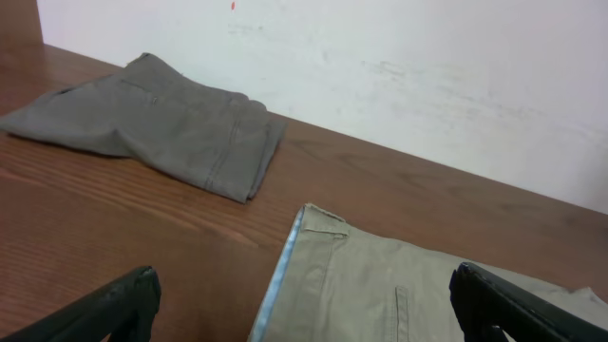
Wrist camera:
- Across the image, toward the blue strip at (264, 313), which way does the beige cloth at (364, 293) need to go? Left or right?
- left
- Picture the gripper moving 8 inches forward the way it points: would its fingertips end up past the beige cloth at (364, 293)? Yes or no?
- yes
